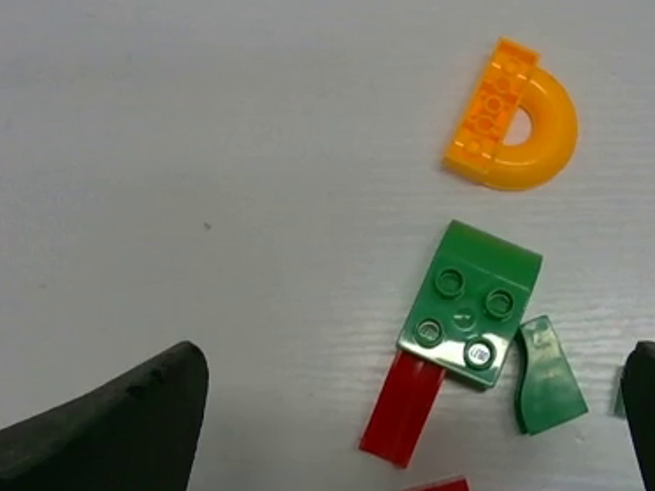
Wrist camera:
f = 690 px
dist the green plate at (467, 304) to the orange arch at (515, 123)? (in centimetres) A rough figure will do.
It's about 7 cm.
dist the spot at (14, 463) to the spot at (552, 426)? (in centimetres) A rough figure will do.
It's about 16 cm.
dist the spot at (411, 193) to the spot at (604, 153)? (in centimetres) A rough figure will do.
It's about 7 cm.
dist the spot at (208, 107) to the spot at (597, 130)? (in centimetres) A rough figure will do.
It's about 13 cm.
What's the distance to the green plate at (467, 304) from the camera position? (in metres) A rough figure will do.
Approximately 0.20 m.
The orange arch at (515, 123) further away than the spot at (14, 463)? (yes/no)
Yes
